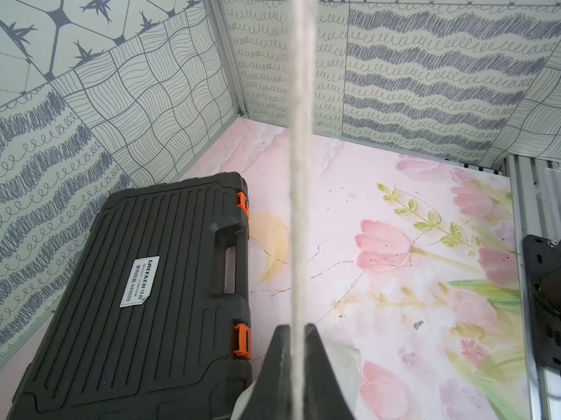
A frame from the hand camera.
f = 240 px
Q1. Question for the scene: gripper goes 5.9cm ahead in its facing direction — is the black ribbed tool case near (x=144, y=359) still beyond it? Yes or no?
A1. yes

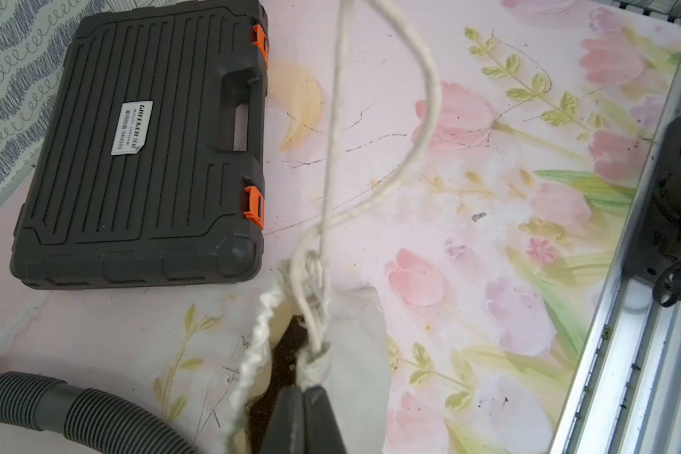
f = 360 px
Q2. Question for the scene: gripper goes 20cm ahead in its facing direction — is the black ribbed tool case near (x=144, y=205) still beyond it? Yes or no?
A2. yes

